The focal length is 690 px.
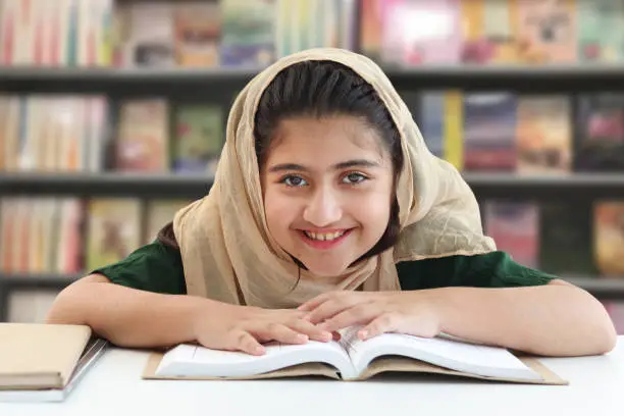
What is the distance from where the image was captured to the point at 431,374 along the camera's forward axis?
81 centimetres

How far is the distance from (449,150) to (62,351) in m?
1.85

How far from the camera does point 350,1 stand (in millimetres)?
2404

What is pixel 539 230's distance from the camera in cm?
252

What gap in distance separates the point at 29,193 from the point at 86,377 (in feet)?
6.88

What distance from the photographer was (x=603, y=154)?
2422 millimetres

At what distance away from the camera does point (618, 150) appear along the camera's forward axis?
2.42 m

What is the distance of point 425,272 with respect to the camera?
3.92 ft

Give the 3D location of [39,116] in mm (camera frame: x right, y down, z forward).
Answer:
(-995, -333, 2510)

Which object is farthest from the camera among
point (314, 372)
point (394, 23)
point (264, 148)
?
point (394, 23)

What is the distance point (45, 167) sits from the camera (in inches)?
97.6

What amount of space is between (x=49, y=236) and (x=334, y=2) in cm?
134

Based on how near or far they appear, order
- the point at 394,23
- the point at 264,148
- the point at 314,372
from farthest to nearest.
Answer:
the point at 394,23, the point at 264,148, the point at 314,372

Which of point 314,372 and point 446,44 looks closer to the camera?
point 314,372

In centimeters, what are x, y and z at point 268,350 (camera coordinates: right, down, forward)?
(-5, 17, 83)

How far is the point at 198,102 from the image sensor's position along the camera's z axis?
8.69 ft

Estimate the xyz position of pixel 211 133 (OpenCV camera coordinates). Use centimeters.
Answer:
(-37, -28, 254)

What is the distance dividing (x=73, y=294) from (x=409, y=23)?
176 cm

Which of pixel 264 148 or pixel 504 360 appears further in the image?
pixel 264 148

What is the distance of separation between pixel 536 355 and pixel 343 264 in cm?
30

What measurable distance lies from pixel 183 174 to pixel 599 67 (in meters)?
1.51

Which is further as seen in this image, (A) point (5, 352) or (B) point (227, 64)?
(B) point (227, 64)

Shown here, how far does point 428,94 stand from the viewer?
2.44 meters
